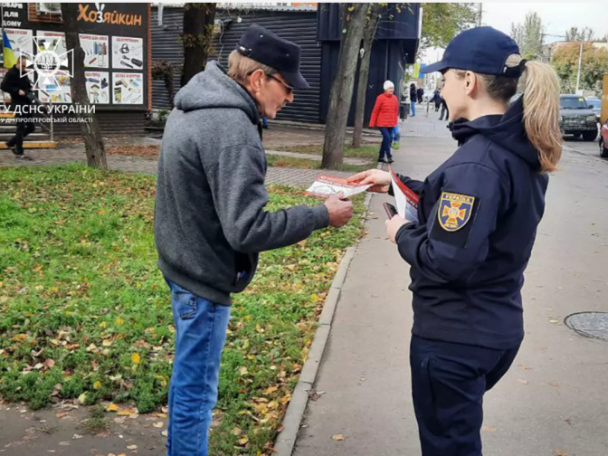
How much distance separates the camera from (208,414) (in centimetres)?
332

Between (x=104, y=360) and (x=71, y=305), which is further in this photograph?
(x=71, y=305)

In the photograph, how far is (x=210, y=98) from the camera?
2.93 metres

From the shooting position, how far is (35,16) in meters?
20.9

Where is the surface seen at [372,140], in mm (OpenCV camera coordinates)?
(2610, -3336, 27328)

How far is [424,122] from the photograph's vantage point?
44.0 metres

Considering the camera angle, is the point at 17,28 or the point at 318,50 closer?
the point at 17,28

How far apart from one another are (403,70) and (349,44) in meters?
27.8

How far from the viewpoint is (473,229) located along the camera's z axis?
250 cm

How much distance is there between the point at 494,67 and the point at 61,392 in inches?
144

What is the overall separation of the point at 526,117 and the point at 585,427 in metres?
2.87

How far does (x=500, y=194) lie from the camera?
100 inches

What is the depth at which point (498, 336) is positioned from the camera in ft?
8.86

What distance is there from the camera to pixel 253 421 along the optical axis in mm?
4582

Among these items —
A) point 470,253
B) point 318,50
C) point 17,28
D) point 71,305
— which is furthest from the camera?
point 318,50

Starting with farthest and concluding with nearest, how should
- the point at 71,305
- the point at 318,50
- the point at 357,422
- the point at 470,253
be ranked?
the point at 318,50, the point at 71,305, the point at 357,422, the point at 470,253

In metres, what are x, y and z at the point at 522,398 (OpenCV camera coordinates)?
(1.55, 1.21, 5.06)

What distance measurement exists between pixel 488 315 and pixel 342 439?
79.4 inches

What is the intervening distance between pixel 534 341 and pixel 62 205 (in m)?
7.35

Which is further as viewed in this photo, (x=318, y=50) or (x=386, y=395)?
(x=318, y=50)

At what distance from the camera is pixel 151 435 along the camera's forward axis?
435cm

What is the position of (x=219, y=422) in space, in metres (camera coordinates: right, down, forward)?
(-0.54, 1.23, 4.54)

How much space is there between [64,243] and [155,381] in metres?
4.23
